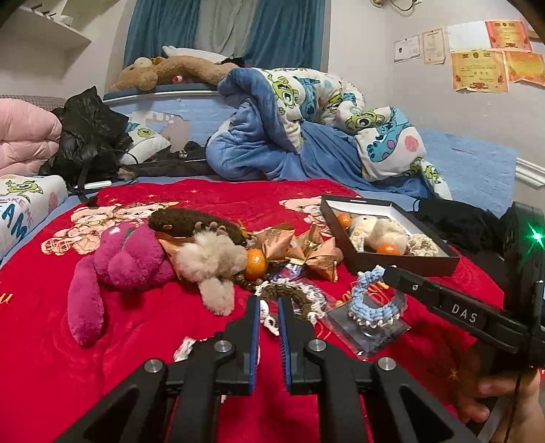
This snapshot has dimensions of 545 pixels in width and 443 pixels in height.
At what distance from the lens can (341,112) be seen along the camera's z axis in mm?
1096

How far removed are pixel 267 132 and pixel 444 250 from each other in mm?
806

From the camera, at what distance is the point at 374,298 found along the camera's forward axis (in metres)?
0.246

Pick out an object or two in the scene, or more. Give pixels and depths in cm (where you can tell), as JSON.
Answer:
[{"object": "brown crocheted ring", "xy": [296, 296]}, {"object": "beige fluffy toy", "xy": [210, 262], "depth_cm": 22.4}, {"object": "red blanket", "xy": [43, 359]}, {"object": "orange", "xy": [255, 264], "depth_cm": 26.9}]

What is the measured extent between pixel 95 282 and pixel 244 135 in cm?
85.1

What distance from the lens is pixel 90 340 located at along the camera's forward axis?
0.423 feet

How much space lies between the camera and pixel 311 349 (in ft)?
0.233

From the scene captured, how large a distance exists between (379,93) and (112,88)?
1.846 meters

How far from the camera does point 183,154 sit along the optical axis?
3.480ft

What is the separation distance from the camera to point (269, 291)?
235 mm

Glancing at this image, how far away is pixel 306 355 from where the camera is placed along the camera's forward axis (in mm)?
71

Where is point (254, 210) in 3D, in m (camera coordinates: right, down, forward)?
(-0.042, -0.025, 0.540)

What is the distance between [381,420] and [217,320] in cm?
18.6

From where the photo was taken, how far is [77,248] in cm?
27.0

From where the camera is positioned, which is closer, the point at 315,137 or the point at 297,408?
the point at 297,408

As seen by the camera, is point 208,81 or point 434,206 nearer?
point 434,206

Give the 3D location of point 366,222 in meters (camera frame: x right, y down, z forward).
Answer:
(0.159, -0.001, 0.362)

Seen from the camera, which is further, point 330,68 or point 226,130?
point 330,68
